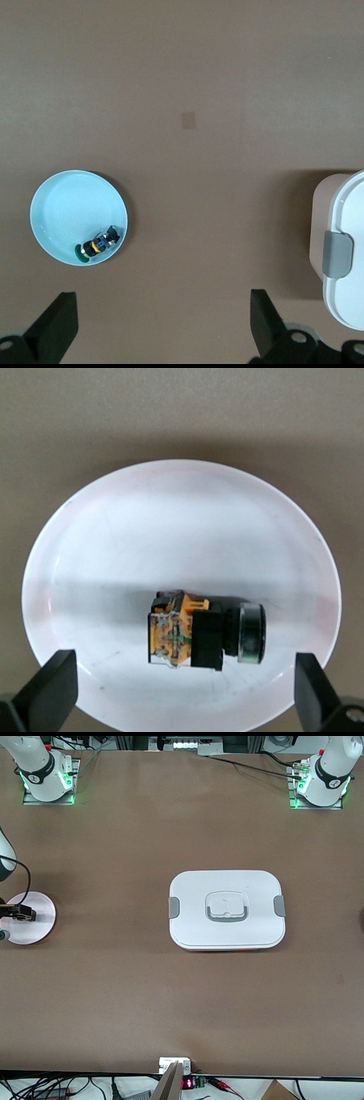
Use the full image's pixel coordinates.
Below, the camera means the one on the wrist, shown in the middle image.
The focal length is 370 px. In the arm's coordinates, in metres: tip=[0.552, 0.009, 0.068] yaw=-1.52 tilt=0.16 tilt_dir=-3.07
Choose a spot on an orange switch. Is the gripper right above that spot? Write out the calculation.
Orange switch: pixel (192, 629)
Going straight down, the gripper lands at: (193, 606)
Offset right in the picture ≈ 0.000 m
Offset up in the picture ≈ -0.009 m
Picture right, in the arm's axes = (cos(yaw), sin(yaw)) = (cos(-1.52), sin(-1.52)) = (0.051, -0.999)
Picture up, in the arm's axes = (-sin(yaw), cos(yaw)) = (0.999, 0.051)
Move = offset right × picture right + offset up × picture up = 0.000 × (0.051, -0.999) + (-0.009) × (0.999, 0.051) = (-0.009, 0.000) m
Goal = tip + move = (0.552, 0.009) + (-0.009, 0.000) = (0.543, 0.009) m
Distance to move = √((-0.009)² + 0.000²) = 0.009 m
Lined up (within 0.02 m)? 0.009 < 0.02, so yes
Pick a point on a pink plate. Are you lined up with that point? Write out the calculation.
Pink plate: pixel (182, 535)
Going straight down, the gripper lands at: (193, 606)
Offset right in the picture ≈ -0.005 m
Offset up in the picture ≈ 0.037 m
Picture right, in the arm's axes = (cos(yaw), sin(yaw)) = (cos(-1.52), sin(-1.52)) = (0.051, -0.999)
Picture up, in the arm's axes = (-sin(yaw), cos(yaw)) = (0.999, 0.051)
Move = offset right × picture right + offset up × picture up = -0.005 × (0.051, -0.999) + 0.037 × (0.999, 0.051) = (0.037, 0.007) m
Goal = tip + move = (0.552, 0.009) + (0.037, 0.007) = (0.589, 0.016) m
Distance to move = √(0.037² + 0.007²) = 0.038 m
Lined up (within 0.02 m)? 0.038 ≥ 0.02, so no
